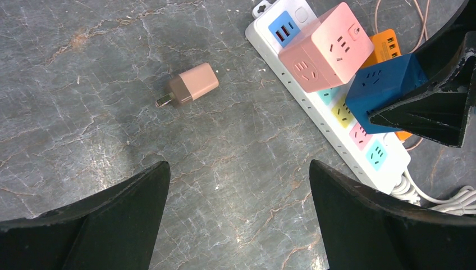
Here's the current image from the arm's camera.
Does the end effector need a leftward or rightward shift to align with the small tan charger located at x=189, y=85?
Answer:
left
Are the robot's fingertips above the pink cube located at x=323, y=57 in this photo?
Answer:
no
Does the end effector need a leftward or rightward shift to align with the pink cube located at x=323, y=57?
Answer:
right
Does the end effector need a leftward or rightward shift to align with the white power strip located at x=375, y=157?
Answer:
right
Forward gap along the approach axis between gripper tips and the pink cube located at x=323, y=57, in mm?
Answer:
approximately 117 mm
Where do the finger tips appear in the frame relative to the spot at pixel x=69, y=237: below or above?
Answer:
above
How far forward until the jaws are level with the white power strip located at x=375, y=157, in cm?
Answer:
approximately 10.7 cm
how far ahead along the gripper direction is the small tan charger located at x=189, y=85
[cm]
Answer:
approximately 9.7 cm
